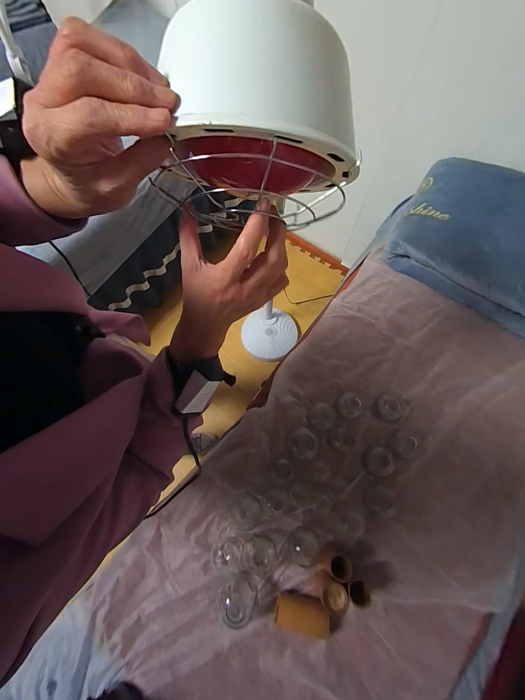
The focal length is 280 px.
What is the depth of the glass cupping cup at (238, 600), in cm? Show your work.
Edges: (242, 572), (232, 629)
True span ≈ 11.6 cm
Apparent span = √((242 − 232)² + (629 − 572)²) = 58 px
Distance = focal length × true span ÷ apparent span = 280 × 11.6 ÷ 58 = 56.0 cm
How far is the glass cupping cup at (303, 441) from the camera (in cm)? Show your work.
Edges: (302, 426), (302, 460)
True span ≈ 7.7 cm
Apparent span = 460 − 426 = 34 px
Distance = focal length × true span ÷ apparent span = 280 × 7.7 ÷ 34 = 63.4 cm
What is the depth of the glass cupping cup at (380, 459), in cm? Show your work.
Edges: (361, 462), (395, 462)
True span ≈ 7.6 cm
Apparent span = 395 − 361 = 34 px
Distance = focal length × true span ÷ apparent span = 280 × 7.6 ÷ 34 = 62.6 cm
